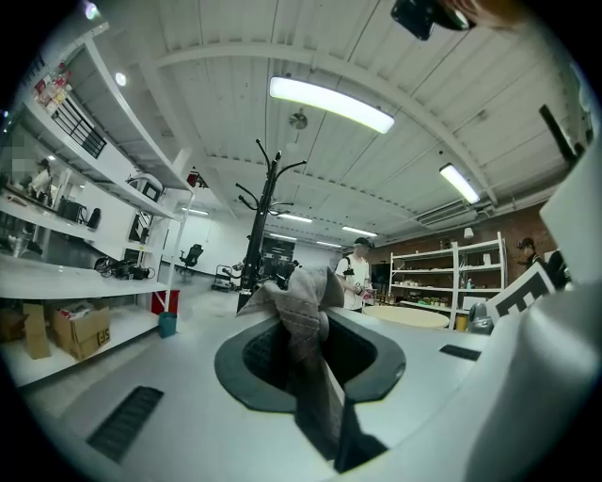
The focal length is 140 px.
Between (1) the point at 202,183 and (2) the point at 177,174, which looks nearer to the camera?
(2) the point at 177,174

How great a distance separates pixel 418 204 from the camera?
2.63 m

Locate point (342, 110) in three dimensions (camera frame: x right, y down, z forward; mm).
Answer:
(357, -1142, 962)

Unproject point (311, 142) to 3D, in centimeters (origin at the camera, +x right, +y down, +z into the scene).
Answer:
(13.6, -140.1, 179.2)

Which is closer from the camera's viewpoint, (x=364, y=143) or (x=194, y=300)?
(x=364, y=143)

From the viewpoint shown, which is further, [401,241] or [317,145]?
[401,241]

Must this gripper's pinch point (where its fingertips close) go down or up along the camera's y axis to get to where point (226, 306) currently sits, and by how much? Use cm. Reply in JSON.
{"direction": "down", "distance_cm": 143.6}

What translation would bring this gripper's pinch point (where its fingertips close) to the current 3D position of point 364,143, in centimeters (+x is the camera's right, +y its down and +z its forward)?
(83.9, -137.3, 151.0)

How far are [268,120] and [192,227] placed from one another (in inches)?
175.33

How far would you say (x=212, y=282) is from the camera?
4.23 m

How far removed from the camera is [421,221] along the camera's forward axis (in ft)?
9.48

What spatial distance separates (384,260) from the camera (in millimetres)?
4523

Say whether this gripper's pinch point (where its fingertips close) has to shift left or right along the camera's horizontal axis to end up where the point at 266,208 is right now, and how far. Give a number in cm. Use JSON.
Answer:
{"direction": "left", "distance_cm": 17.5}

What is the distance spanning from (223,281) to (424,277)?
6116 millimetres

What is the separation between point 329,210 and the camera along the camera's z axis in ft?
12.48

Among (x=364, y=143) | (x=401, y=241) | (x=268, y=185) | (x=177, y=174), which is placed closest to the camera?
(x=268, y=185)

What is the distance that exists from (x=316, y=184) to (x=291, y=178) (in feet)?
1.61

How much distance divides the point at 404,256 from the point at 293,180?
3.56 meters

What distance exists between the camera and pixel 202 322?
5.812 feet

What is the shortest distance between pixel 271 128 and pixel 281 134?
164 millimetres

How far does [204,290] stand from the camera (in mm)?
3429

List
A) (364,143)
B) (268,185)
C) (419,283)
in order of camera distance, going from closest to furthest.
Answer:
(268,185)
(364,143)
(419,283)

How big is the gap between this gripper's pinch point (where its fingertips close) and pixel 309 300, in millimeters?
30

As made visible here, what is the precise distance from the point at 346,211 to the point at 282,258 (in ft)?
9.07

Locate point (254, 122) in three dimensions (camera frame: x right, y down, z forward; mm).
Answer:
(-648, -1594, 1542)

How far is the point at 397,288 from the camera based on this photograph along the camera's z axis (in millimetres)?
3806

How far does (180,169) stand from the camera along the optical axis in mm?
1597
